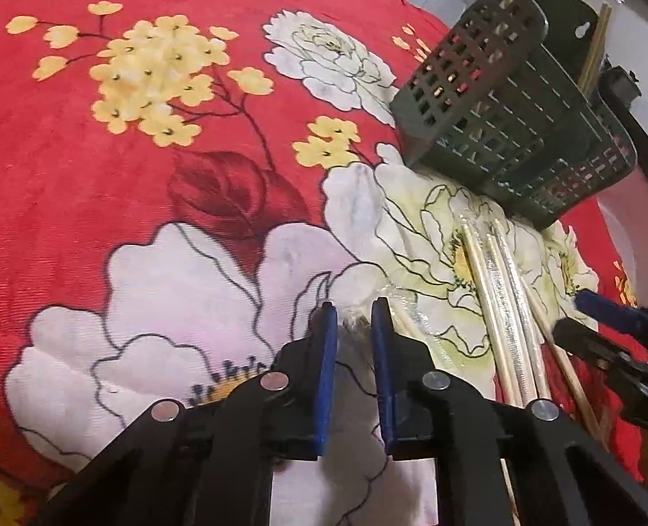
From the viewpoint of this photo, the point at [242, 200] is 12.6 cm away.
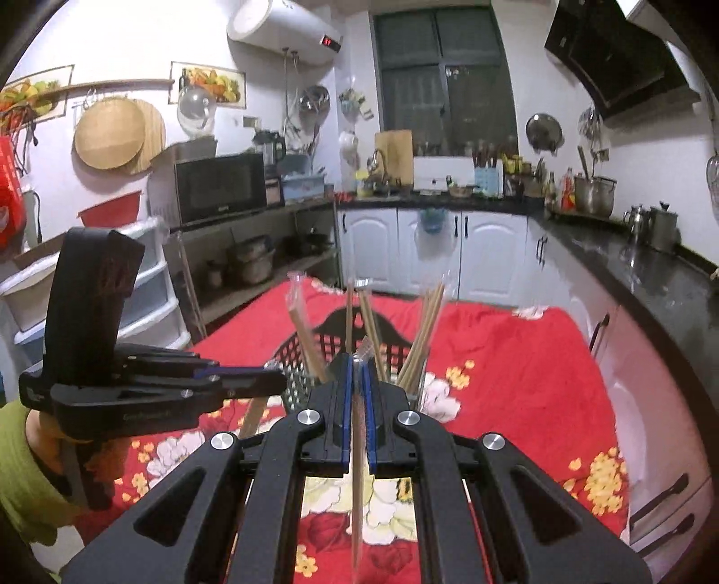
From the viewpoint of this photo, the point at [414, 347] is 30.3 cm away.
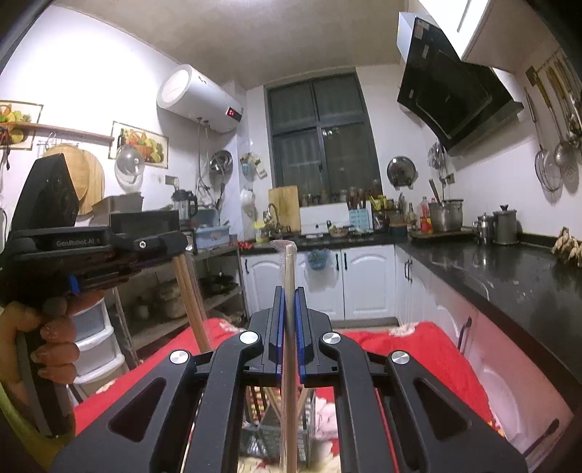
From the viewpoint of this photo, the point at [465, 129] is 85.4 cm away.
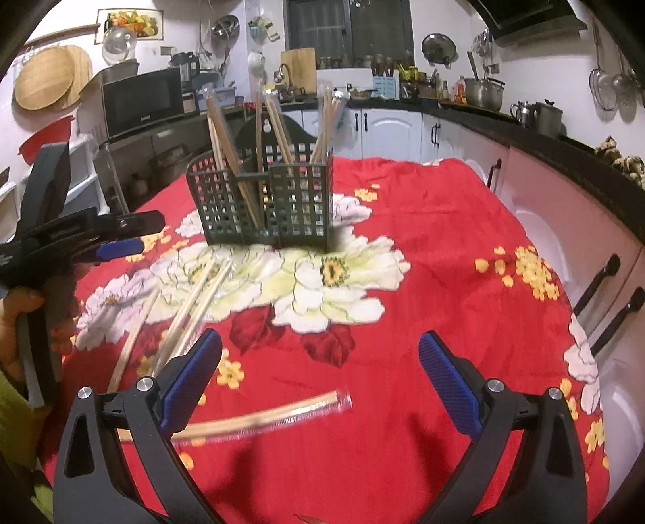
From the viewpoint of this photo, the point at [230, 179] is 25.8 cm away.
